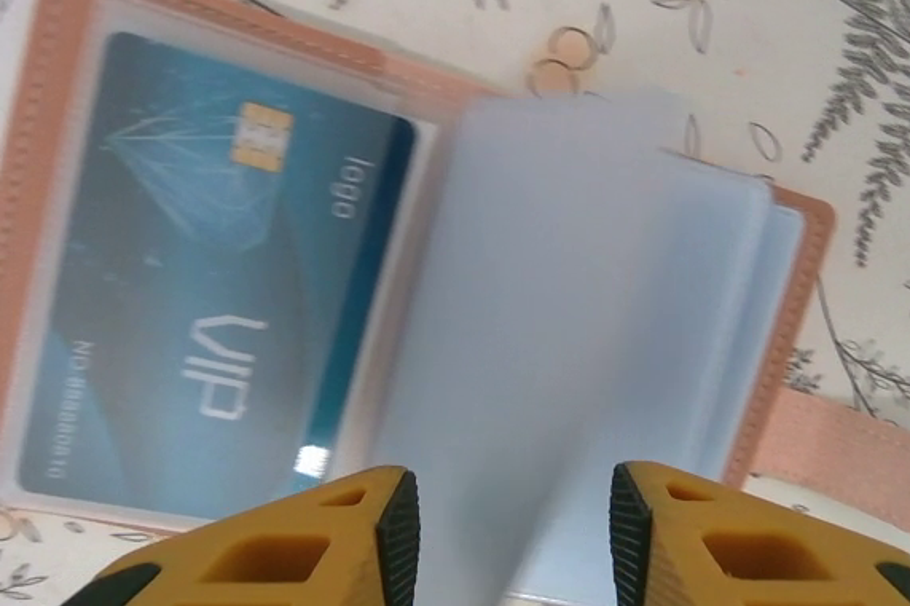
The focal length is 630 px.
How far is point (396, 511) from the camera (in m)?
0.080
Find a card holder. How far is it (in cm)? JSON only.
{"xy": [741, 426], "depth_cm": 14.3}
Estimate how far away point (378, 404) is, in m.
0.123
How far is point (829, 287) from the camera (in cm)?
14.3
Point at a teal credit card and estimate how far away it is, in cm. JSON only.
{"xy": [235, 204], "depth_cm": 11.4}
